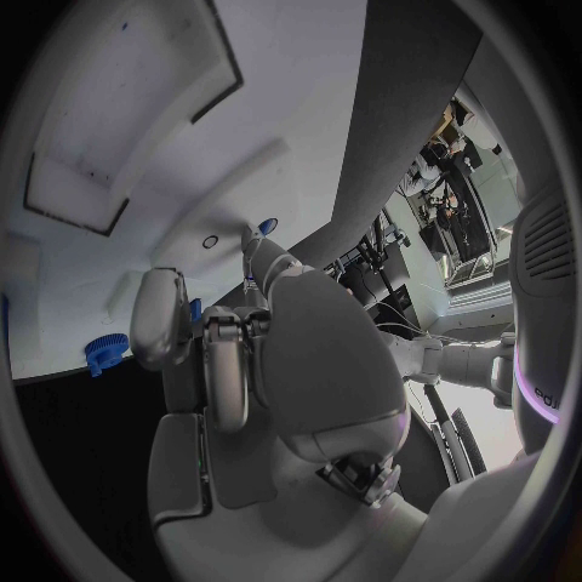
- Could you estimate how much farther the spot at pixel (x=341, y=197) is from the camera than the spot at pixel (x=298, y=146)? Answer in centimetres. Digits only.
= 10.4
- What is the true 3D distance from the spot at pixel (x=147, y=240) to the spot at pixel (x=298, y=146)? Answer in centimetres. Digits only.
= 10.5
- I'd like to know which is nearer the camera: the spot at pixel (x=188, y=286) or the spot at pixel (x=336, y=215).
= spot at pixel (x=188, y=286)
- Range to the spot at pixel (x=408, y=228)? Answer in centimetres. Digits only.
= 247.0
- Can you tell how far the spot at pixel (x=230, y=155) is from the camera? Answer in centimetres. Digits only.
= 6.9
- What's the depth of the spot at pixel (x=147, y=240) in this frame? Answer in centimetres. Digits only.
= 7.5
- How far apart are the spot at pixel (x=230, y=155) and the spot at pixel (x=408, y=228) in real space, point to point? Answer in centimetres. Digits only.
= 342.5
